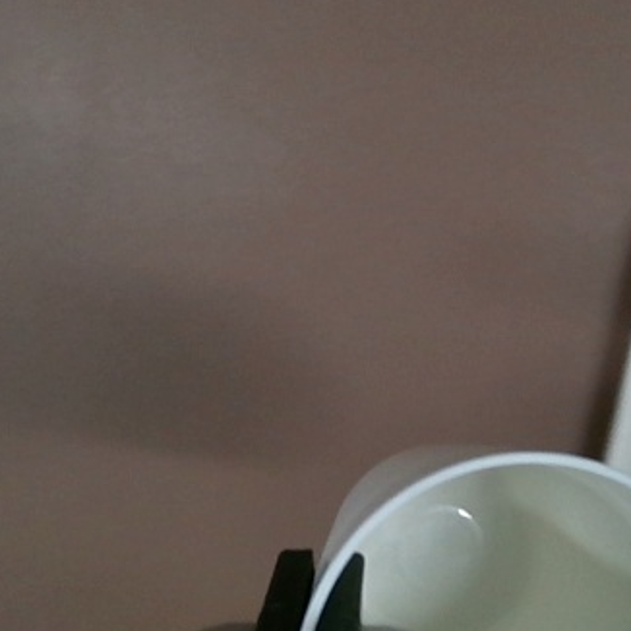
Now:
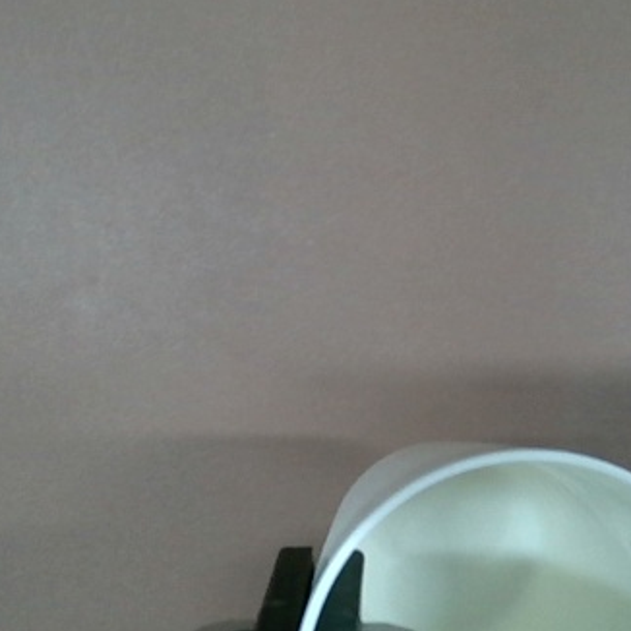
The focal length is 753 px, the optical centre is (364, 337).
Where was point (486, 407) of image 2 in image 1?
[20, 518]
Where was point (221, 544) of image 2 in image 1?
out of view
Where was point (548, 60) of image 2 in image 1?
[77, 296]
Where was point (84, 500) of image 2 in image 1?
out of view
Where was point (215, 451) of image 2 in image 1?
out of view
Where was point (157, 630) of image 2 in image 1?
out of view
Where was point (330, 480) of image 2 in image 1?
out of view
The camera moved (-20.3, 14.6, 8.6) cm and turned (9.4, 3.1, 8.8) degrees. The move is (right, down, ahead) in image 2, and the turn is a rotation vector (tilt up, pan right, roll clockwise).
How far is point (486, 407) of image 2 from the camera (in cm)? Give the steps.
Match in image 1: (20, 518)
Lens distortion: small
With the camera's turn undone = (20, 518) rotated by (-9.4, -3.1, -8.8) degrees = (-9, 722)
Shift in x = -9 - 486 = -495 px
Pixels from centre = -9 - 364 = -373 px
Depth = (focal length * move right - pixels from centre * move ahead) / shift = (753 * (-20.3) - (-373) * 8.6) / (-495) = (-15285.9 - (-3207.8)) / (-495) = -12078.1 / (-495) = 24.4 cm
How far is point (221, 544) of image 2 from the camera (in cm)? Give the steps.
Match in image 1: out of view, so can't triangulate
Estimated depth ≈ 24.2 cm
